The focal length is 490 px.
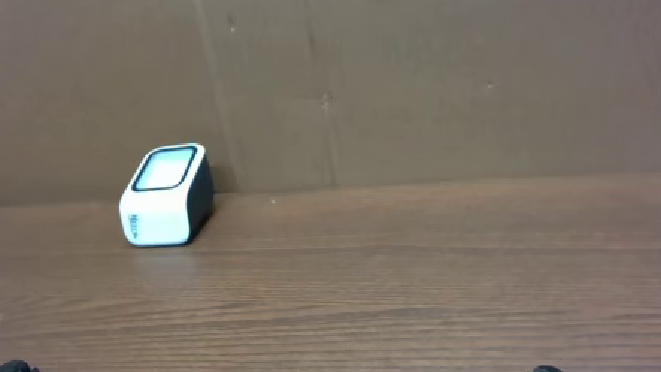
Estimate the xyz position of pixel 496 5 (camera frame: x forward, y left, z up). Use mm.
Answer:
(534, -173, 190)

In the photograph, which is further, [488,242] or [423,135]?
[423,135]

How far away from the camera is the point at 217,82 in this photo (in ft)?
2.09

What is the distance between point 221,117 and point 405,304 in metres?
0.38

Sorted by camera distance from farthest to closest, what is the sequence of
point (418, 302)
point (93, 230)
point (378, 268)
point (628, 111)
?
point (93, 230), point (628, 111), point (378, 268), point (418, 302)

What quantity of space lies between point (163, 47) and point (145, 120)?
4.49 inches

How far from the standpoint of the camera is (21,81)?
2.353ft

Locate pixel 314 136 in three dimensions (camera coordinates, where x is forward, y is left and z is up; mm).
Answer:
(638, 23, 64)

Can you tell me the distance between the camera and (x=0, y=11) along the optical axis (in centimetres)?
67.6

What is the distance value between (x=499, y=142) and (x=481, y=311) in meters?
0.27

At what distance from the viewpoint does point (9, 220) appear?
73.6cm

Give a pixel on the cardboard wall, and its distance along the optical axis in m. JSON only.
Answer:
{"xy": [491, 64], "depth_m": 0.559}

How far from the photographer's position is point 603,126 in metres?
0.56

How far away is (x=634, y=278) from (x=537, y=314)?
9.0 cm

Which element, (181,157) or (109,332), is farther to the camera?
(181,157)

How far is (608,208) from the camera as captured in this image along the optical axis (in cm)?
50.3

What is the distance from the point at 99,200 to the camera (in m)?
0.76

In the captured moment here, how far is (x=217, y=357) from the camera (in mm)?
376
